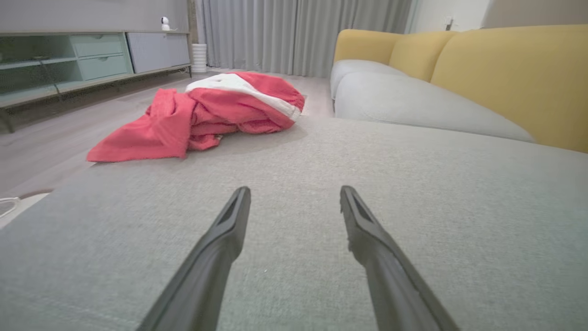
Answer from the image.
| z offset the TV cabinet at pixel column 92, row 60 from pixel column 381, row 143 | 1.17 m |
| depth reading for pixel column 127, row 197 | 0.23 m |
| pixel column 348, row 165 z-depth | 0.30 m |
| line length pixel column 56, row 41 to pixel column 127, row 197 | 1.97 m |
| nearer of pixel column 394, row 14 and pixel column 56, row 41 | Pixel column 56, row 41 |
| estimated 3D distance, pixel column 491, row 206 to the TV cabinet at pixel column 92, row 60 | 2.28 m |
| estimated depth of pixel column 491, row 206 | 0.24 m |
